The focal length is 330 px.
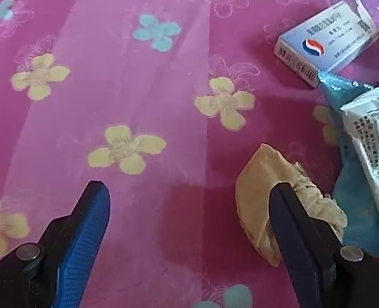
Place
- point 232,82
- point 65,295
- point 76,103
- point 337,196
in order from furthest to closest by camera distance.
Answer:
point 232,82 > point 76,103 > point 337,196 > point 65,295

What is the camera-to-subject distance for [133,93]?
8.27 inches

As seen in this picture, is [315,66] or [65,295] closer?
[65,295]

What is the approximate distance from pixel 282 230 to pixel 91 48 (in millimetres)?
187

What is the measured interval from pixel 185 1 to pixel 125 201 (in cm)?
18.2

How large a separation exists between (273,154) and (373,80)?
0.159 meters

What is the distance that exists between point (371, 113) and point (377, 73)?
0.427 feet

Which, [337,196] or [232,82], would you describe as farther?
[232,82]

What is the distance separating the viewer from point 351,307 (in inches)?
2.36

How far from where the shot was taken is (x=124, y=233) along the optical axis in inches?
6.66

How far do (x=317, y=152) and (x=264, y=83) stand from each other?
6.3 centimetres

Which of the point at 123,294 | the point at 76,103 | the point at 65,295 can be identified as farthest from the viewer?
the point at 76,103

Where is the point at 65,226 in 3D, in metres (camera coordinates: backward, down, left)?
(-0.092, 0.022, 0.037)

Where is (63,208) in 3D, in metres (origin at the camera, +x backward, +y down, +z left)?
(-0.170, 0.031, 0.069)

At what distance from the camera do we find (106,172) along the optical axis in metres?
0.183

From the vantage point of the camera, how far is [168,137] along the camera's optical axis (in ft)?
0.654

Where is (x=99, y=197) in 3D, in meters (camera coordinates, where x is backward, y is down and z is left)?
(-0.112, 0.016, 0.031)

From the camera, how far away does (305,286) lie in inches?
3.09

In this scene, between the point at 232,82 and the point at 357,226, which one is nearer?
the point at 357,226

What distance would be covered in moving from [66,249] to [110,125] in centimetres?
12.5

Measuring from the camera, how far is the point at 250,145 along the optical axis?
0.668 feet

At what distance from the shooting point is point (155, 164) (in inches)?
7.48

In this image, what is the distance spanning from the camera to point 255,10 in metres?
0.268
